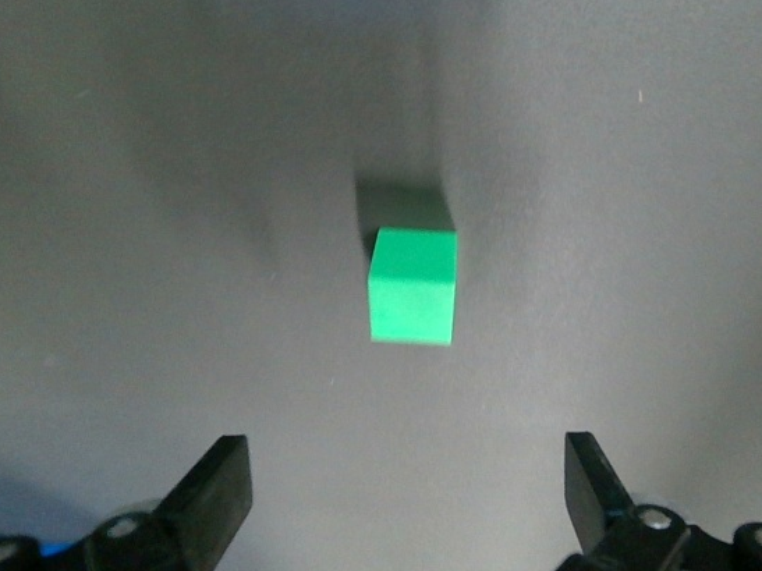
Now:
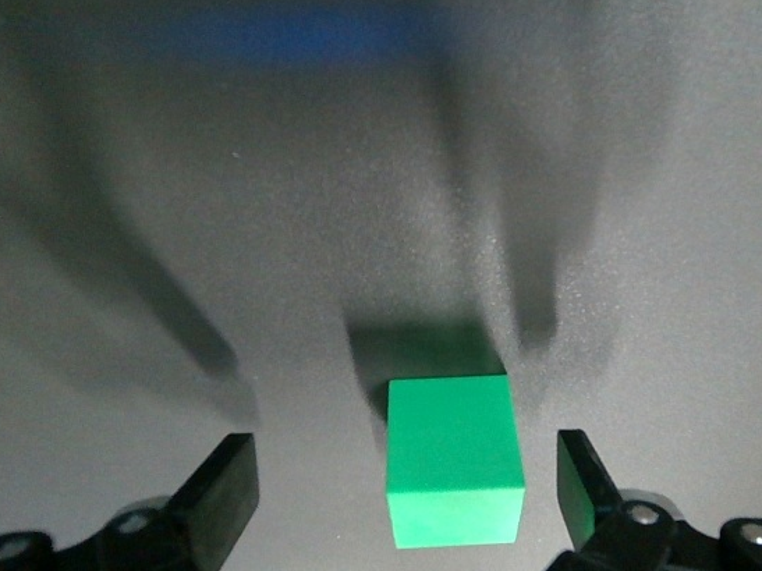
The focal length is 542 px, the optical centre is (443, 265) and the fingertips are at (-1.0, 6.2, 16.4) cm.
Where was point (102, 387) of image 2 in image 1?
[183, 216]
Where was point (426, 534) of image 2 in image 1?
[392, 325]
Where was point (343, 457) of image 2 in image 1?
[342, 299]
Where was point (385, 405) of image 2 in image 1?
[373, 244]
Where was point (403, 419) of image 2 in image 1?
[384, 247]
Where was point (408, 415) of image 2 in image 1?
[388, 245]
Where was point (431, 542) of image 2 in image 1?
[395, 334]
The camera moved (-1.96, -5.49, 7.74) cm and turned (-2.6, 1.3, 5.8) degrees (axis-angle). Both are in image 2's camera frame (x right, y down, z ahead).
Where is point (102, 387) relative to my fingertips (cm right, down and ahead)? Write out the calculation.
Same point in image 1: (183, 216)
Lens distortion: small
Corrected for the turn = (183, 216) rotated by (2.6, -1.3, -5.8) degrees = (162, 218)
Shift in y = 218 - 387 = -169 px
Pixels from centre = 218 - 265 = -47 px
Depth = (focal length × move down - pixels from centre × move ahead) / shift = (542 × (-5.49) - (-47) × 7.74) / (-169) = (-2975.58 - (-363.78)) / (-169) = -2611.8 / (-169) = 15.5 cm
Right of the camera ≈ -9.9 cm
Down from the camera ≈ 3.6 cm
Offset = (right, down, depth) - fingertips = (-9.9, 3.6, 15.5) - (-1.0, 6.2, 16.4) = (-8.9, -2.6, -0.9) cm
Would the fingertips close on that exact spot? no
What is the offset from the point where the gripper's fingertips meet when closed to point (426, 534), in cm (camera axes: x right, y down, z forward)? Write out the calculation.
Same point in image 1: (392, 325)
Lens distortion: small
Corrected for the turn = (392, 325) rotated by (2.6, -1.3, -5.8) degrees = (385, 306)
Shift in y = 306 - 534 = -228 px
Pixels from centre = 306 - 265 = 41 px
Depth = (focal length × move down - pixels from centre × move ahead) / shift = (542 × (-5.49) - 41 × 7.74) / (-228) = (-2975.58 - 317.34) / (-228) = -3292.92 / (-228) = 14.4 cm
Right of the camera = (x - centre x) × depth / focal length = (426 - 443) × 14.4 / 542 = -0.5 cm
Down from the camera = (y - centre y) × depth / focal length = (534 - 265) × 14.4 / 542 = 7.1 cm
Offset = (right, down, depth) - fingertips = (-0.5, 7.1, 14.4) - (-1.0, 6.2, 16.4) = (0.5, 0.9, -2.0) cm
Would the fingertips close on that exact spot? yes
